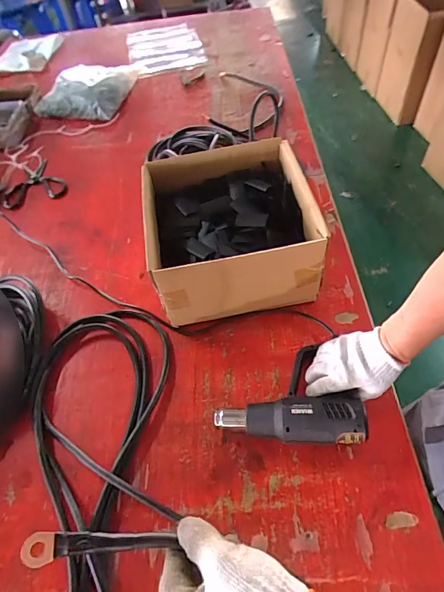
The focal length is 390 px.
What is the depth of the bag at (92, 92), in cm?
127.5
